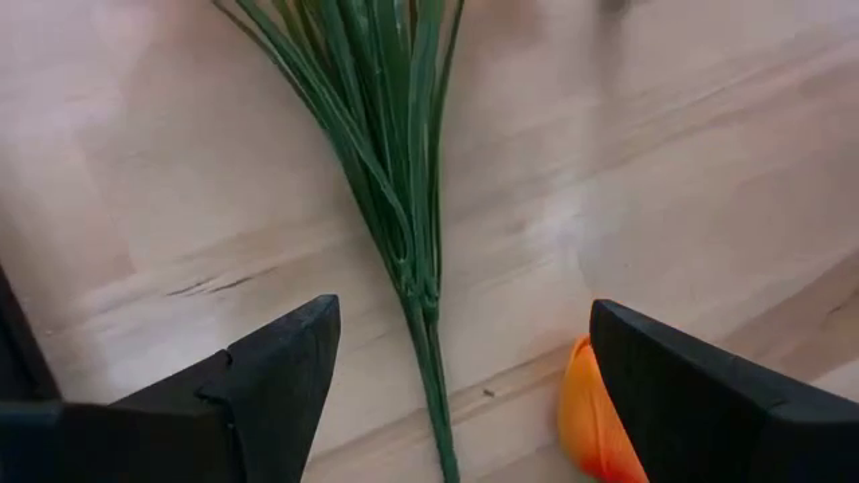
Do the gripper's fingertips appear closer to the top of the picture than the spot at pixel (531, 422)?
Yes.
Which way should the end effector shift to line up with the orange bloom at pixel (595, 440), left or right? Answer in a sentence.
For alignment with the orange bloom at pixel (595, 440), the direction of travel is right.
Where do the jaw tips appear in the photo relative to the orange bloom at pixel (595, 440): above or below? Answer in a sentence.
In the photo, the jaw tips are above the orange bloom at pixel (595, 440).
